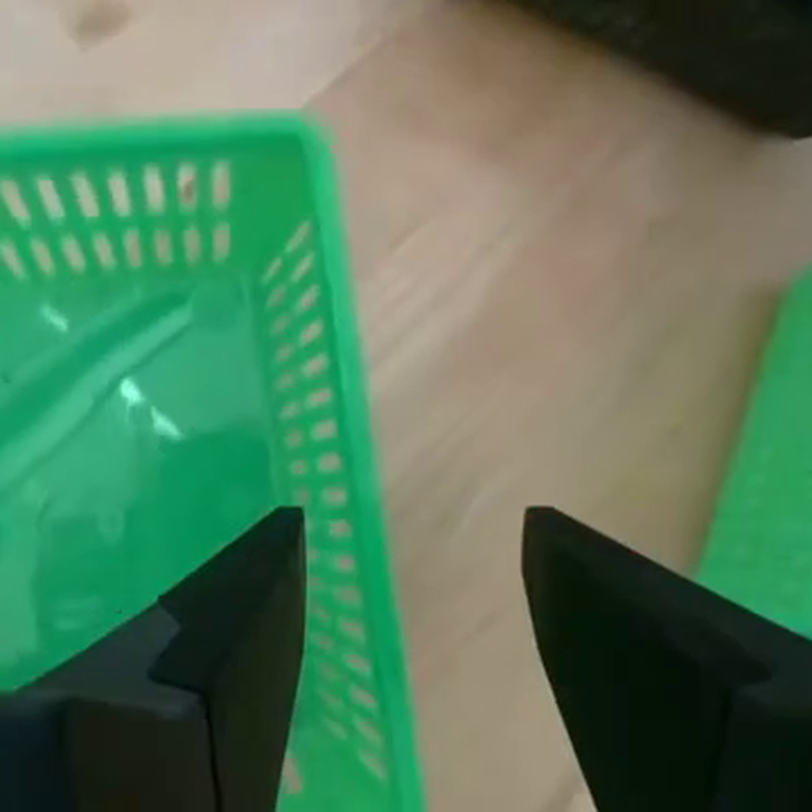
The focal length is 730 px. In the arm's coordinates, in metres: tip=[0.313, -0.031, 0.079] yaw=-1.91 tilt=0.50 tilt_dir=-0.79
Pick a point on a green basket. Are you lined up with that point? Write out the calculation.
Green basket: pixel (23, 407)
Spot straight below the gripper: (348, 525)
Offset right in the image ≈ -0.074 m
Offset up in the image ≈ 0.028 m
Image right, in the arm's axes = (cos(yaw), sin(yaw)) = (cos(-1.91), sin(-1.91)) = (-0.333, -0.943)
Image up, in the arm's axes = (-sin(yaw), cos(yaw)) = (0.943, -0.333)
Move = offset right × image right + offset up × image up = -0.074 × (-0.333, -0.943) + 0.028 × (0.943, -0.333) = (0.051, 0.060) m
New position = tip + move = (0.313, -0.031) + (0.051, 0.060) = (0.364, 0.029) m
Length of the move = √(0.051² + 0.060²) = 0.079 m
Lined up (within 0.02 m)? 0.079 ≥ 0.02, so no
